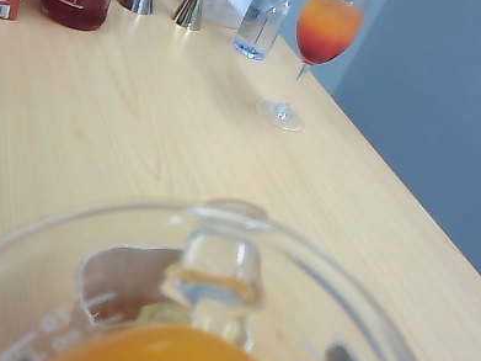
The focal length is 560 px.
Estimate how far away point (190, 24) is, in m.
0.941
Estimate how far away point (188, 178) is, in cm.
59.5
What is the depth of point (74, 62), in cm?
70.0
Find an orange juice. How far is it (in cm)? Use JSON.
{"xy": [329, 24], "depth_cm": 70.9}
